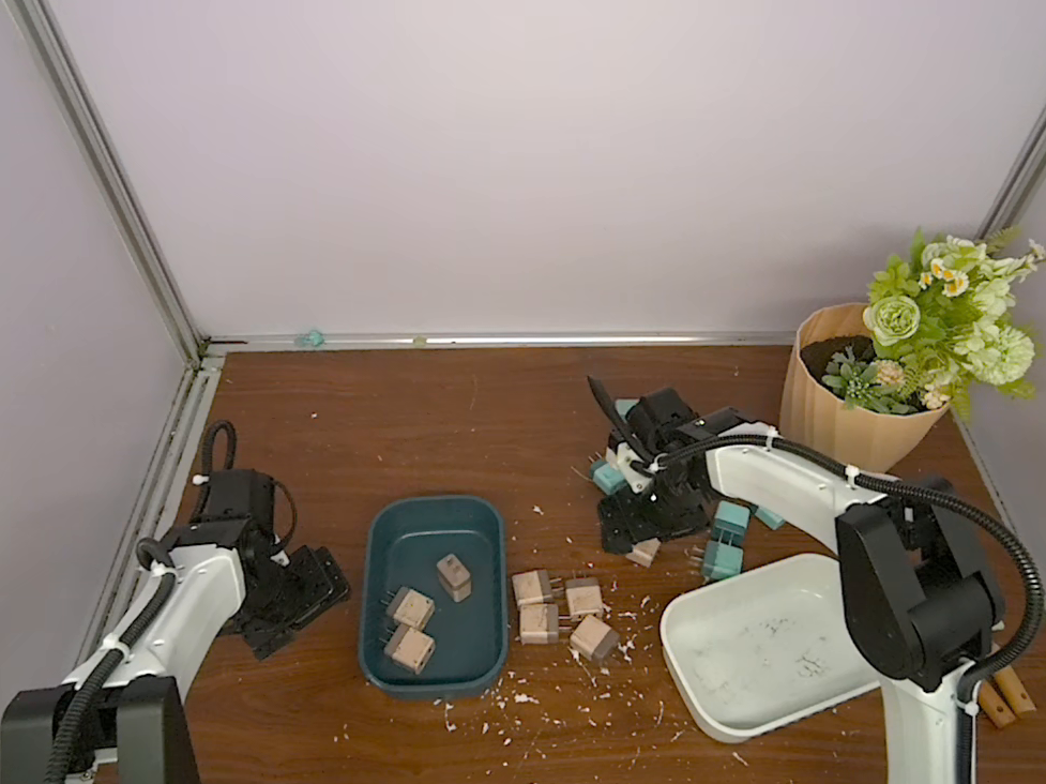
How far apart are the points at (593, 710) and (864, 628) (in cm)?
38.5
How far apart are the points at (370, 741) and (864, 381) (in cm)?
70.1
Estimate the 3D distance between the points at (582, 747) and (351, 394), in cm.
61.1
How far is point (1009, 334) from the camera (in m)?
0.856
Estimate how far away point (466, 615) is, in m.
0.936
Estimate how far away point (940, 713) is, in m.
0.574
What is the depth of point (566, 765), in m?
0.831
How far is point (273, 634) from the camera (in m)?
0.795
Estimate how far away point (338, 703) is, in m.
0.878
